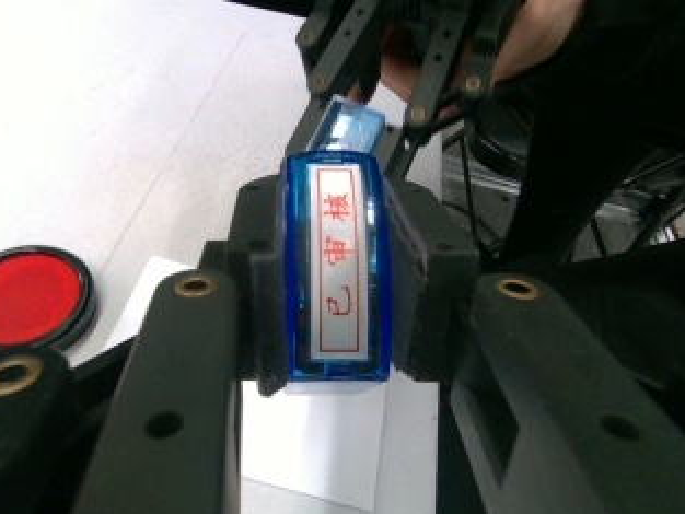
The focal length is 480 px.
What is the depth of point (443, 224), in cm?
9.3
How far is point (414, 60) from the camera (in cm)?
22.6
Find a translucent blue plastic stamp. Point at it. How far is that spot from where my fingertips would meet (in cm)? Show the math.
Where the fingertips would meet: pixel (318, 242), depth: about 10.8 cm
Translucent blue plastic stamp: pixel (338, 267), depth: about 8.9 cm
Ahead = object depth - fingertip depth = 8.9 - 10.8 = -1.9 cm
Right of the fingertips: about 0.3 cm
Down from the fingertips: about 0.6 cm
Total distance = sqrt(ahead^2 + right^2 + down^2) = sqrt((-1.9)^2 + 0.3^2 + 0.6^2) = 2.0 cm
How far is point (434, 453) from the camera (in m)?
0.235
